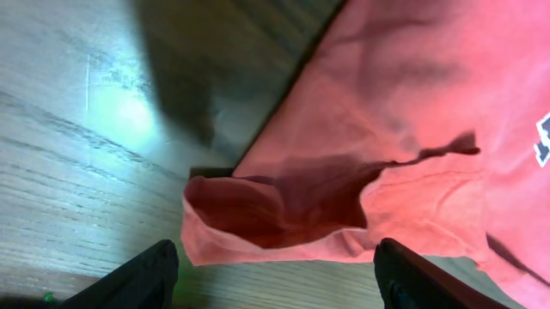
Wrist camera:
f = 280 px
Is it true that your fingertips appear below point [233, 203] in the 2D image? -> Yes.
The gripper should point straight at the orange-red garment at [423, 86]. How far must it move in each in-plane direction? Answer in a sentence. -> The offset is 7.5 centimetres right and 4.2 centimetres up.
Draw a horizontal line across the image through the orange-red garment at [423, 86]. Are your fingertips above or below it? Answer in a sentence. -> In the image, the fingertips are below the orange-red garment at [423, 86].
